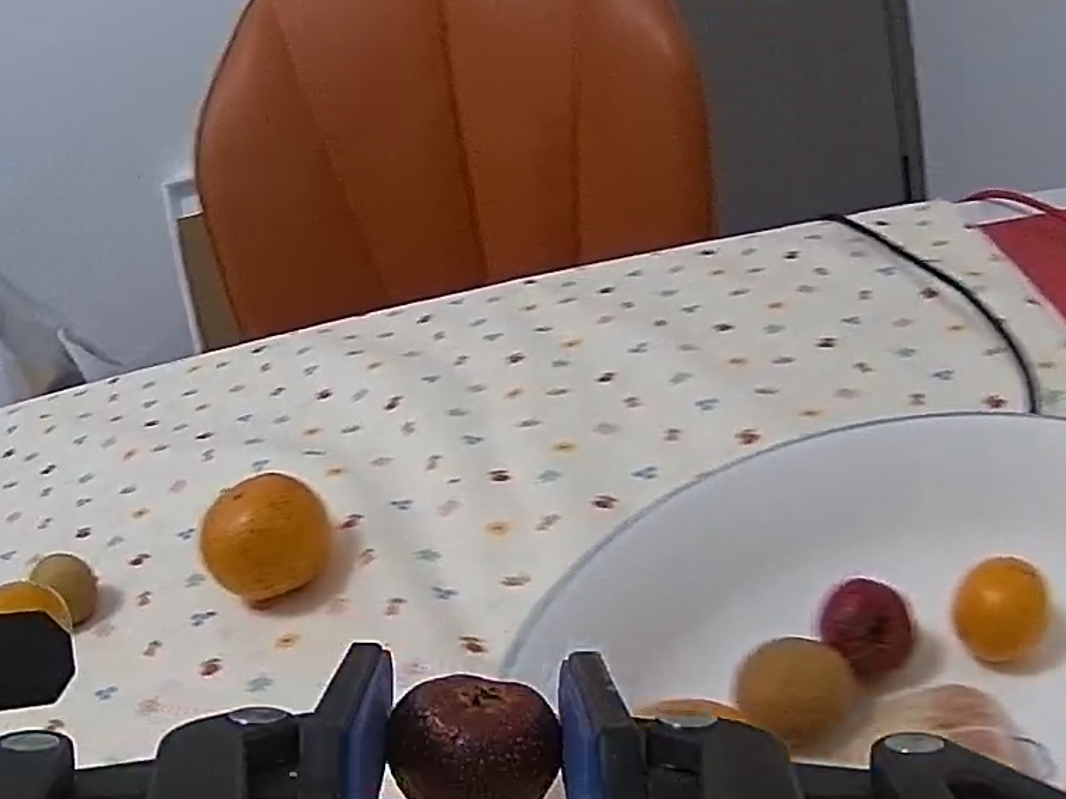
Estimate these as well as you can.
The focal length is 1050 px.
1. If the gripper were lined up over the small fruit seen at column 260, row 536 but meant to reach the dark red fruit seen at column 862, row 619, which way should it shift in the image, left or right? Return JSON.
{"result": "right"}
2. From the camera's view, would pushing the dark red fruit seen at column 862, row 619 on its right side make it slide toward the small fruit seen at column 260, row 536? Return JSON.
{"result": "yes"}
